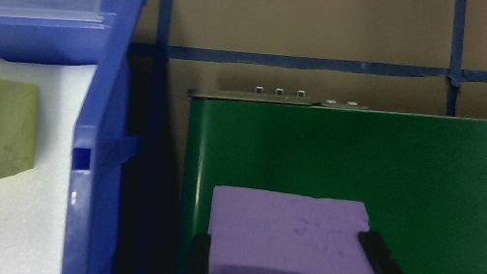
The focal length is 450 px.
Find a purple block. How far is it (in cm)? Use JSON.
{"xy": [289, 267], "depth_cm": 12.7}
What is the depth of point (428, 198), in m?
0.293
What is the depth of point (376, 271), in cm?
12.7
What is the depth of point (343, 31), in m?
0.365
